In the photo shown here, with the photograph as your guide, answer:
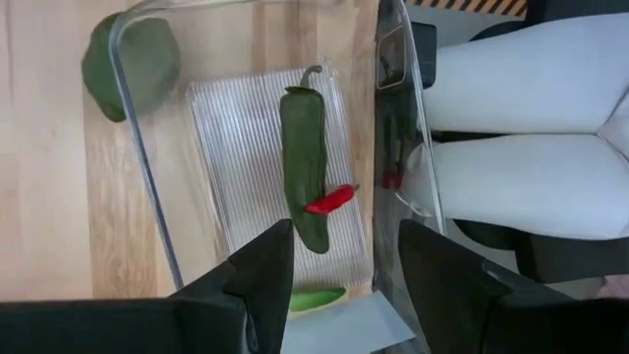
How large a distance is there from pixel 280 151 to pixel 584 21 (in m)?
0.582

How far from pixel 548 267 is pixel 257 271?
684 mm

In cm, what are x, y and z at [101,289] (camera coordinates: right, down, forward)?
(-17.1, 8.6, 24.9)

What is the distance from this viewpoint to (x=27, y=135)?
0.229 metres

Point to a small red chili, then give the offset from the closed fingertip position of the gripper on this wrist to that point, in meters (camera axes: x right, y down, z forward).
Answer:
(329,200), offset (-0.001, -0.004, 0.138)

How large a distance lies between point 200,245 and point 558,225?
0.576 m

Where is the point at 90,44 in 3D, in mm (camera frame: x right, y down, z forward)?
(-145, -87, 202)

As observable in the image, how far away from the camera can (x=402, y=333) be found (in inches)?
9.17

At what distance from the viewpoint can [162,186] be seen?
0.253 metres

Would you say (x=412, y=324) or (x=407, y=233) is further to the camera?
(x=412, y=324)

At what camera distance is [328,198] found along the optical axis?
250mm

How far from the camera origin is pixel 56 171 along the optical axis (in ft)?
0.771

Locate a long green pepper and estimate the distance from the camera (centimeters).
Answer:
[302, 168], 24.1 centimeters

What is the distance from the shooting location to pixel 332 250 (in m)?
0.288

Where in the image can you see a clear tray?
(151, 184)

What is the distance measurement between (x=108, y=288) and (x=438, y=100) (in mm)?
529

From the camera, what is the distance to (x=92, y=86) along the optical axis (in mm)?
202

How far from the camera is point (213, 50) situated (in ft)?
0.829

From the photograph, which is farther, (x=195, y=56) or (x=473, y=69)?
(x=473, y=69)

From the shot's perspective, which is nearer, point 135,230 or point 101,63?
point 101,63
